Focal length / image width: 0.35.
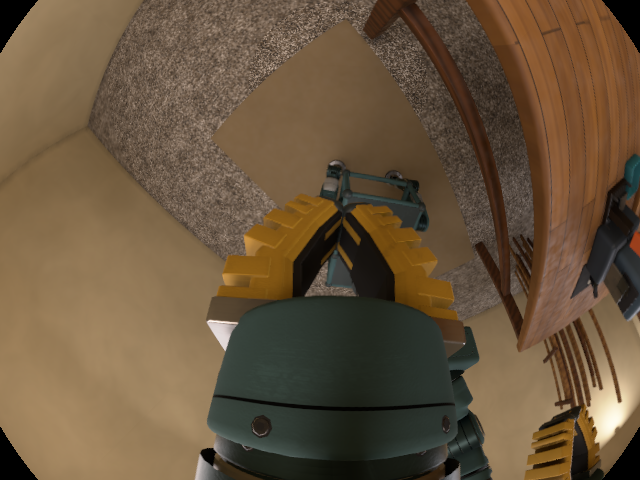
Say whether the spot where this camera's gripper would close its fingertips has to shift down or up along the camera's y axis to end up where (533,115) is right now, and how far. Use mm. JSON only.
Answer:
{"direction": "up", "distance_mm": 182}

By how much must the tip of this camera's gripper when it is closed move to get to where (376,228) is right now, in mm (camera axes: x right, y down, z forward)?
(15, -2, -21)

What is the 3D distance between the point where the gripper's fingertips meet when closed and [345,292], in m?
1.79

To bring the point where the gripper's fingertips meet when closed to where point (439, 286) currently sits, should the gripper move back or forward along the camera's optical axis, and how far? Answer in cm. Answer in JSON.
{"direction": "back", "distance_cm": 4.5}

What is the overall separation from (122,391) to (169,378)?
0.32 meters

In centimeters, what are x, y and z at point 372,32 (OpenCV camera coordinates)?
(21.1, -83.3, 60.3)

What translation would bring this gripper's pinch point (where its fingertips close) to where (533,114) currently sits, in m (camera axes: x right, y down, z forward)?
(0.306, -0.182, 0.064)

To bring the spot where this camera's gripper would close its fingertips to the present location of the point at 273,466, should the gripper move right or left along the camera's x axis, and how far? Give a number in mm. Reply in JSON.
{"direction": "left", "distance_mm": 18}

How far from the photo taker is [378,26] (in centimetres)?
50.5

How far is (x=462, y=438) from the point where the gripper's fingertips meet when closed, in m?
0.54

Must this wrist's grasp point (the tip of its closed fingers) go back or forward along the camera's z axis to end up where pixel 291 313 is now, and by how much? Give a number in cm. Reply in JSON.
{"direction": "back", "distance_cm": 7.3}

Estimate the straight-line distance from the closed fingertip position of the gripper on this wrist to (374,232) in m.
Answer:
0.03

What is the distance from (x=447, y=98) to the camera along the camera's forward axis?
0.83 meters

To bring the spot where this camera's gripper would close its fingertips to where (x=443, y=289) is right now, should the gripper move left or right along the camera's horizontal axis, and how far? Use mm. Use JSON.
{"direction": "right", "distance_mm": 35}

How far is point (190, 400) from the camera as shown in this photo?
0.93 meters

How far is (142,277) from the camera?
1.07 meters

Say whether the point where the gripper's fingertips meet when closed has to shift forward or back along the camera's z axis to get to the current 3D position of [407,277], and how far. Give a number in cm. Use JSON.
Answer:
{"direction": "back", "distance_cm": 4.2}

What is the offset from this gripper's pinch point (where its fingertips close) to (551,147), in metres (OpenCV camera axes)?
(0.363, -0.146, 0.078)

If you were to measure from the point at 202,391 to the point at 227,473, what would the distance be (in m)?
1.52

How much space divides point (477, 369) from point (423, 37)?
2631 millimetres
